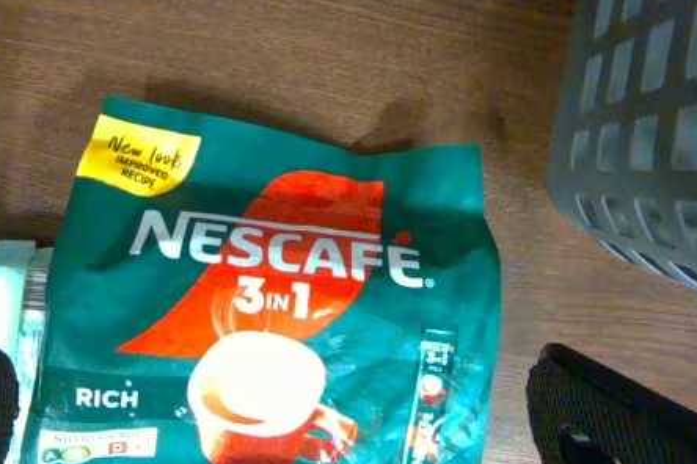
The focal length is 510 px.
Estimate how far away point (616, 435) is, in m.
0.074
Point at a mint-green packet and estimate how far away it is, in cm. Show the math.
Pixel: (273, 289)
Endpoints: (50, 283), (496, 344)
Apparent size = √((496 - 50)² + (344 - 283)²) = 450 px
True size ≈ 19.2 cm
Distance = focal length · true size / apparent size = 510 · 19.2 / 450 = 21.8 cm
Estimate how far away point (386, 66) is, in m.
0.282
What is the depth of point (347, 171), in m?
0.265
